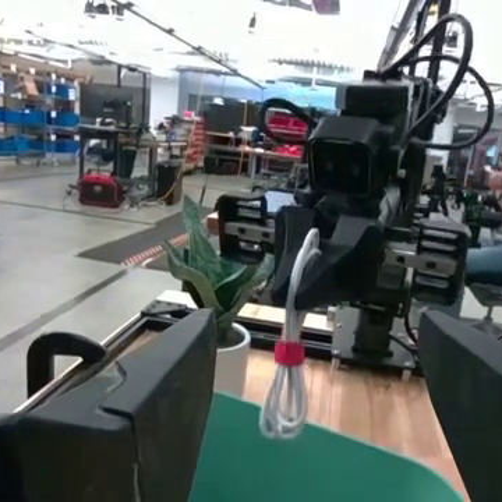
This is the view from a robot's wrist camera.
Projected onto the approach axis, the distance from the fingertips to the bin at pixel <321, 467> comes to 7 in.
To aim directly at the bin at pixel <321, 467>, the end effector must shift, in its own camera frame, down.
